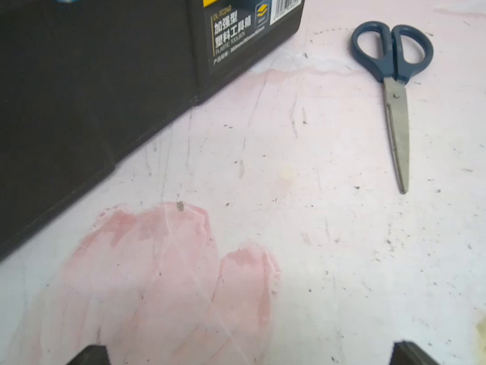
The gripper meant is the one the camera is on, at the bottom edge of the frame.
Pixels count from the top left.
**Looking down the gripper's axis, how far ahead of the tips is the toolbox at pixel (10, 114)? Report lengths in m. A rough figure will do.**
About 0.05 metres.

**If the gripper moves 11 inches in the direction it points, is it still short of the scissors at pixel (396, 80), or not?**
No.

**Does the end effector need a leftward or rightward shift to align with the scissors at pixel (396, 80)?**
Right.

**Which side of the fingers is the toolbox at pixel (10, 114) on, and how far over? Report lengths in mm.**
Left by 90 millimetres.

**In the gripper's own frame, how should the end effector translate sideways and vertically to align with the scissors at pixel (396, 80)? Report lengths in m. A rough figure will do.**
Right by 0.12 metres, up by 0.05 metres.

